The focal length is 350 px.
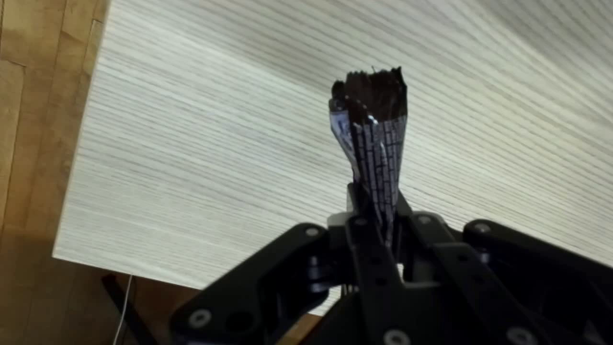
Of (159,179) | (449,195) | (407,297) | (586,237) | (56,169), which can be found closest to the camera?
(407,297)

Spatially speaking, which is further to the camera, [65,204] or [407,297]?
[65,204]

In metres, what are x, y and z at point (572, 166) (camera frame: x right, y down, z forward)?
(0.209, -0.001, 0.278)

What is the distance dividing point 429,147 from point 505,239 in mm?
143

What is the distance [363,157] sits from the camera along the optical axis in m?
0.138

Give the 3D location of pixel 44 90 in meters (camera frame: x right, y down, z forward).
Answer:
(-0.681, -0.200, 0.897)

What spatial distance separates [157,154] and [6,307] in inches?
59.85

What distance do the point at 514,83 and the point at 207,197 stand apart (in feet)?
0.735

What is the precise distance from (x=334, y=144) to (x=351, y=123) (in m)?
0.105

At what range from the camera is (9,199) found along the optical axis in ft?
3.415

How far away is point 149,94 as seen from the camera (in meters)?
0.207

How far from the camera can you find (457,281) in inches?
3.42

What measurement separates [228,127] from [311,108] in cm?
5.5

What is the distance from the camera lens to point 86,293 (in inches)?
50.03

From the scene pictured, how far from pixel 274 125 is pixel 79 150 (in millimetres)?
123

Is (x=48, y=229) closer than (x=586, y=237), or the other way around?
(x=586, y=237)

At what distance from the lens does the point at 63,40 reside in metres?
0.843

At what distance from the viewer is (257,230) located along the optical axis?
0.273m

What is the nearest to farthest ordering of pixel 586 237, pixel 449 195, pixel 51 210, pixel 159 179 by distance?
pixel 159 179
pixel 449 195
pixel 586 237
pixel 51 210

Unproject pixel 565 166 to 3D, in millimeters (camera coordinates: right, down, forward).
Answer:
(203, -2, 277)

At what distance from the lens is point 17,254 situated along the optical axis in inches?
45.11

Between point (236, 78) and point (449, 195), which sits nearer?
point (236, 78)

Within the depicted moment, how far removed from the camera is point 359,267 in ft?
0.310
